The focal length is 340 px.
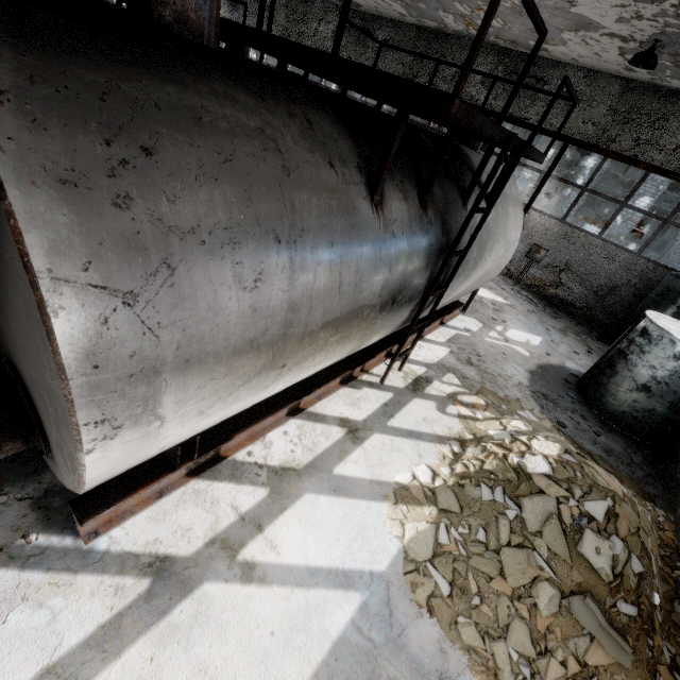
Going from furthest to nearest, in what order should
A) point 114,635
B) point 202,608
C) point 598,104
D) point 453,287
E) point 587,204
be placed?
1. point 587,204
2. point 598,104
3. point 453,287
4. point 202,608
5. point 114,635

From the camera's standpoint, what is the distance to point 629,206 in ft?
37.4

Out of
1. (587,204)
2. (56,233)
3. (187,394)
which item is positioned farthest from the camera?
(587,204)

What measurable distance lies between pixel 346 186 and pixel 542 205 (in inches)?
1452

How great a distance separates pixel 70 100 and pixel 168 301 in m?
0.98

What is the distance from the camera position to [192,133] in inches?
77.3

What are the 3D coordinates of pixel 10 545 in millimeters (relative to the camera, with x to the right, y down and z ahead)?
(-2748, 1712, 2832)

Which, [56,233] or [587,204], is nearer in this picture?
[56,233]

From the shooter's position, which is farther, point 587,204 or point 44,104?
point 587,204

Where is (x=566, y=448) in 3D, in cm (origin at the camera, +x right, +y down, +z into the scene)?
(329, 158, 493)

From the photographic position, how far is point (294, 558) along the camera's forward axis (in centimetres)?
342

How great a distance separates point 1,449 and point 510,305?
12.4 metres

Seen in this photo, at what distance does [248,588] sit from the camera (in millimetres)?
3109

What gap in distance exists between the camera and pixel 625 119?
1086 cm

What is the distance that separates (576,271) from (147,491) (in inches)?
586

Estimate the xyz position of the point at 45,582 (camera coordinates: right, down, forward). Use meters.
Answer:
(-2.36, 1.94, 2.72)

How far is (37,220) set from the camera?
4.62ft

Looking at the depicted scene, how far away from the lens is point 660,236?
4100 cm

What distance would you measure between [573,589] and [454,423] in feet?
8.31

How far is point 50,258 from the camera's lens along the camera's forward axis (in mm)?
1450

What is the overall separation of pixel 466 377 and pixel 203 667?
602 cm

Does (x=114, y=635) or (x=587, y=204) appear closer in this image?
(x=114, y=635)

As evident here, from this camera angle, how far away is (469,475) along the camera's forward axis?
4.71 metres
